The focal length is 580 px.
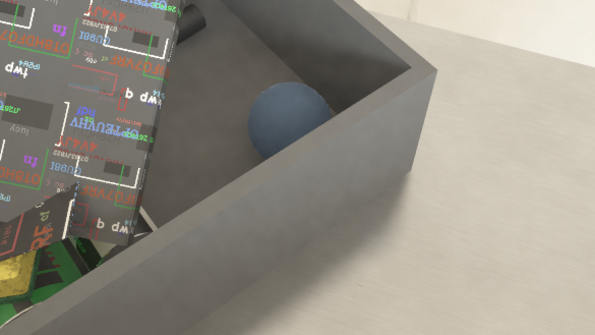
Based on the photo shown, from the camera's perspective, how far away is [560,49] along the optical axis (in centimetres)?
169.8

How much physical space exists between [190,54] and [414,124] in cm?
23.9

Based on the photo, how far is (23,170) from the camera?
1.142ft

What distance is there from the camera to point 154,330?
37.1 cm

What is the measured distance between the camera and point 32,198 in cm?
34.8

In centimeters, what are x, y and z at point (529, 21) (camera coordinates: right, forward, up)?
(71.1, 176.2, 44.5)

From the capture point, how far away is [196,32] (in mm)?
551

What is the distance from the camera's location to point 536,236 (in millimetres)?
438

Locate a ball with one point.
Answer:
[285, 116]

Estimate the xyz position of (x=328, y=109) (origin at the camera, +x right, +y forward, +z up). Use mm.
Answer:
(24, 446, 44)

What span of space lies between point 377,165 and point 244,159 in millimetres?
118

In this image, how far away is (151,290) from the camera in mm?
332

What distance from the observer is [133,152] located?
1.153ft

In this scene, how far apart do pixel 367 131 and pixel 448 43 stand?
0.747ft
